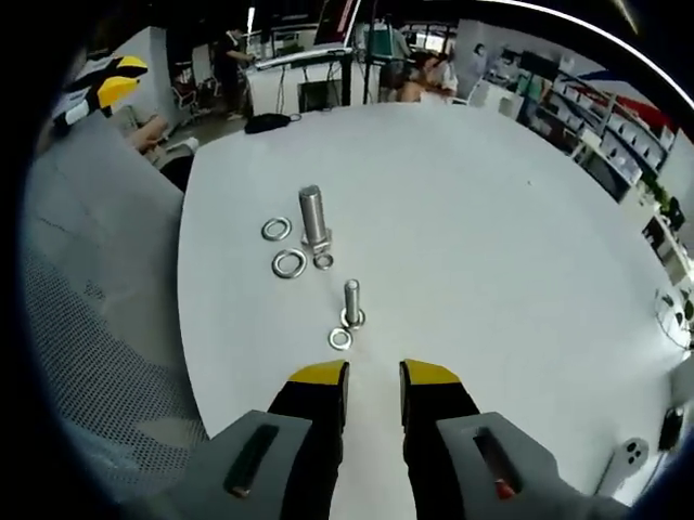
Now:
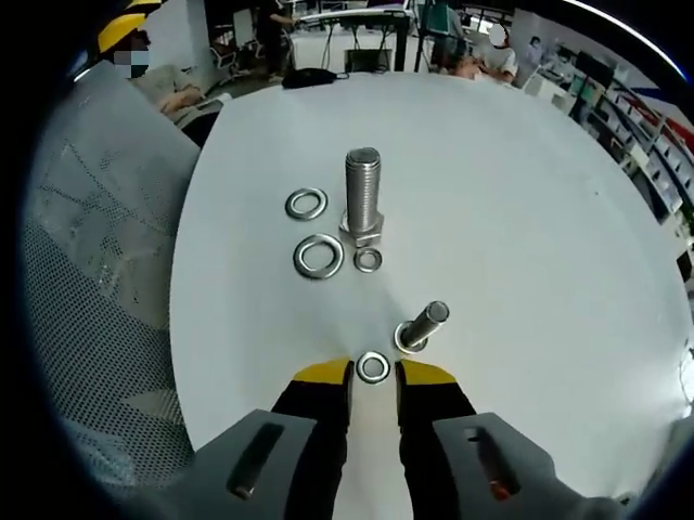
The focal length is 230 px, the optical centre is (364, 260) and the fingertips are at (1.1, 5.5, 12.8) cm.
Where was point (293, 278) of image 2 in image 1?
[272, 280]
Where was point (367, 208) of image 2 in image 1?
[317, 226]
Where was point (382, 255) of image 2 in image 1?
[332, 256]
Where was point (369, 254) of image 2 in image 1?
[324, 257]
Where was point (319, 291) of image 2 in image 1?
[292, 287]
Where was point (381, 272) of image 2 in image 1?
[334, 268]
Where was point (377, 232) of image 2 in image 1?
[328, 241]
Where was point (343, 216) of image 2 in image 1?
[302, 233]
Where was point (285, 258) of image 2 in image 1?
[265, 267]
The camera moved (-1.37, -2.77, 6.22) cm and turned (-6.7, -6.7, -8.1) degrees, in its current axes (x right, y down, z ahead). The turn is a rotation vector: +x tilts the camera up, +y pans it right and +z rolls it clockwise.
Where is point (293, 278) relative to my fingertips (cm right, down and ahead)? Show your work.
Match in image 1: (272, 280)
Lens distortion: small
Corrected for the turn = (272, 280) rotated by (6.7, 6.7, 8.1) degrees = (302, 242)
Disparity in y = 242 - 278 = -36 px
Pixels from centre = 242 - 260 = -18 px
Depth = (focal length * move down - pixels from centre * move ahead) / disparity = (230 * (-2.77) - (-18) * 6.22) / (-36) = (-637.1 - (-111.96)) / (-36) = -525.14 / (-36) = 14.6 cm
Right of the camera ≈ -4.7 cm
Down from the camera ≈ 1.2 cm
Offset = (right, down, depth) - fingertips = (-4.7, 1.2, 14.6) - (1.1, 5.5, 12.8) = (-5.8, -4.3, 1.8) cm
Would the fingertips close on that exact spot? no
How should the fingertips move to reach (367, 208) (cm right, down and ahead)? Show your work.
Match in image 1: (317, 226)
Lens distortion: small
Corrected for the turn = (317, 226) rotated by (6.7, 6.7, 8.1) degrees = (351, 194)
Disparity in x = 351 - 367 = -16 px
Pixels from centre = 351 - 364 = -13 px
Depth = (focal length * move right - pixels from centre * move ahead) / disparity = (230 * (-1.37) - (-13) * 6.22) / (-16) = (-315.1 - (-80.86)) / (-16) = -234.24 / (-16) = 14.6 cm
Right of the camera = (x - centre x) * depth / focal length = (367 - 364) * 14.6 / 230 = 0.2 cm
Down from the camera = (y - centre y) * depth / focal length = (208 - 260) * 14.6 / 230 = -3.3 cm
Offset = (right, down, depth) - fingertips = (0.2, -3.3, 14.6) - (1.1, 5.5, 12.8) = (-0.9, -8.8, 1.8) cm
Would the fingertips close on that exact spot? no
